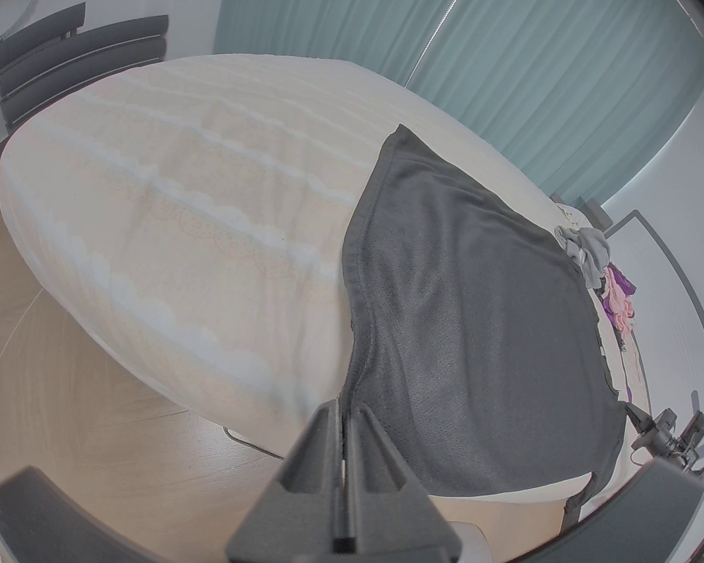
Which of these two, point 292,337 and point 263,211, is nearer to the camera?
point 292,337

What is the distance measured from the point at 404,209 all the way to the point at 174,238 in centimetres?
18.8

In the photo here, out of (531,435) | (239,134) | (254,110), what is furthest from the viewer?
(254,110)

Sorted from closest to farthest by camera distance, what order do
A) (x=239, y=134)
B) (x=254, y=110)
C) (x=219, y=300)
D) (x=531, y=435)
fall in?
(x=219, y=300), (x=531, y=435), (x=239, y=134), (x=254, y=110)

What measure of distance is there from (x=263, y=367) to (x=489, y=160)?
2.878 ft

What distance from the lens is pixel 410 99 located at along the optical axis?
707 millimetres

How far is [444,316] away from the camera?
0.148m

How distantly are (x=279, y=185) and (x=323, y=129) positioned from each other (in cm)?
14.7

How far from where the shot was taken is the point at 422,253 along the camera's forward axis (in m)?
0.181

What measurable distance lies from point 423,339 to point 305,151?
0.207 m

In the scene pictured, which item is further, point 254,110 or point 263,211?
point 254,110

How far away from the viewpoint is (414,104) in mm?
682

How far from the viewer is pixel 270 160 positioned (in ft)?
0.599

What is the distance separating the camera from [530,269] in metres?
0.273

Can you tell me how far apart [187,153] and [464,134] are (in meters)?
0.958

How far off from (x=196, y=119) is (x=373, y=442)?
299 mm

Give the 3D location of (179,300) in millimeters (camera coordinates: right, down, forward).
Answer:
(-90, 9, 99)

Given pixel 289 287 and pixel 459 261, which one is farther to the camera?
pixel 459 261

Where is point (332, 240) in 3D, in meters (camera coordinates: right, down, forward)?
(-0.014, -0.029, 0.159)

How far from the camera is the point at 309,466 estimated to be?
52 millimetres

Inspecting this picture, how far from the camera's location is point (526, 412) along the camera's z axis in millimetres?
141

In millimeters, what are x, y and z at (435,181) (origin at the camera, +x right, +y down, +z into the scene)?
(108, -129, 270)

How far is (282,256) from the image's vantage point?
0.136m
